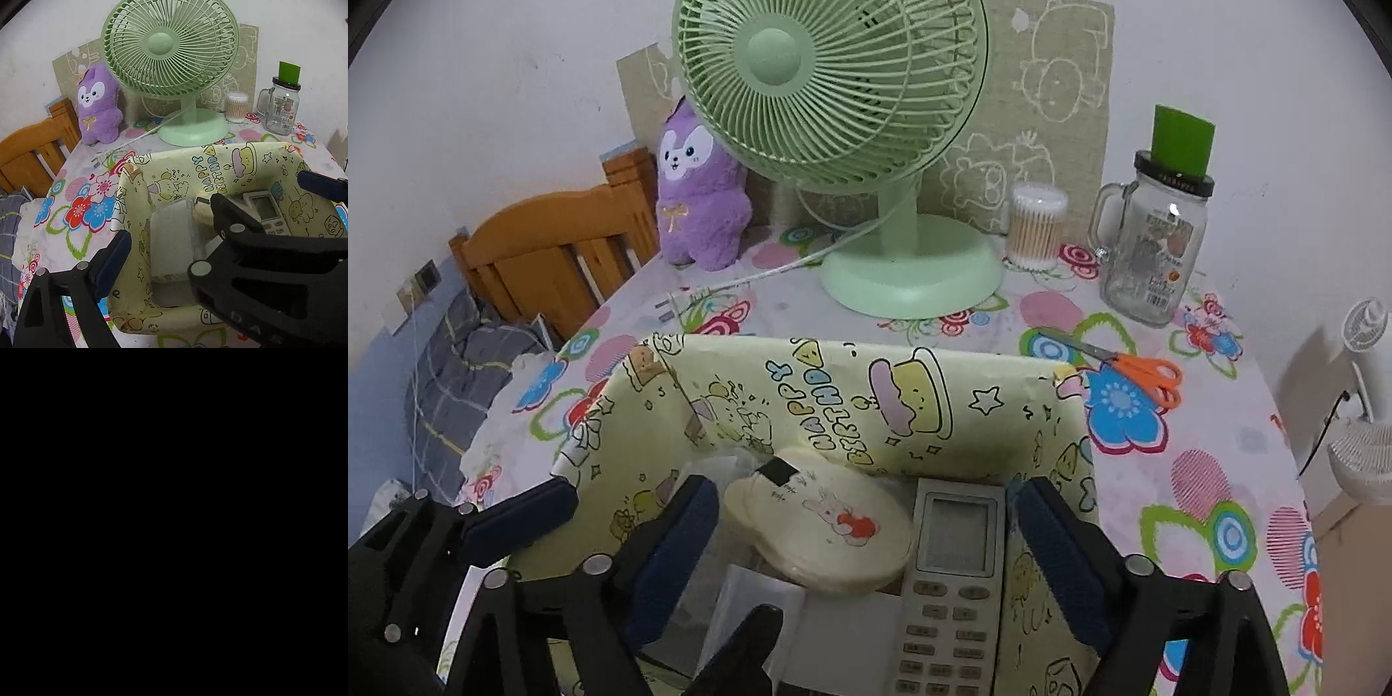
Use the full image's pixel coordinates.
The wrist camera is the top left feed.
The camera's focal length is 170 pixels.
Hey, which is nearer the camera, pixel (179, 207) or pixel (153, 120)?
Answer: Pixel (179, 207)
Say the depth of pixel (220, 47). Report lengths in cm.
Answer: 17.8 cm
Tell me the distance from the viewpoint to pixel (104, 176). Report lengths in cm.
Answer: 31.4 cm
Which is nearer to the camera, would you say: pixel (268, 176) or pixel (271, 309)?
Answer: Pixel (271, 309)
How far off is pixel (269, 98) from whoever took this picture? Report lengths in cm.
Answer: 31.8 cm
